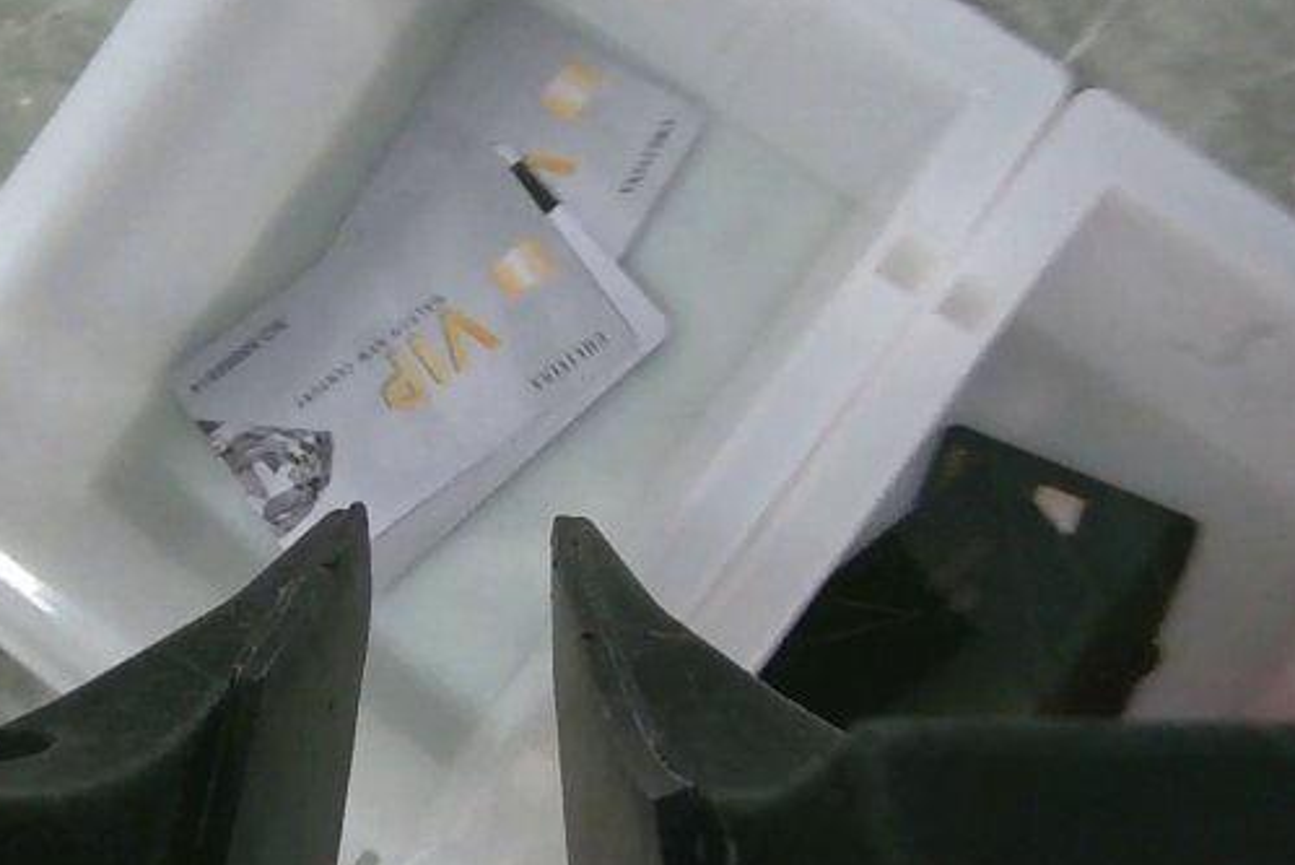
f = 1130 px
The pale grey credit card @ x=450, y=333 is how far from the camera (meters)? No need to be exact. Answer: around 0.24m
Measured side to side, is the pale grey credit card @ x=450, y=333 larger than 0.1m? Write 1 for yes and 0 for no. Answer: 0
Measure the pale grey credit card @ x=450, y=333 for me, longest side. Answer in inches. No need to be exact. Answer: around 3in
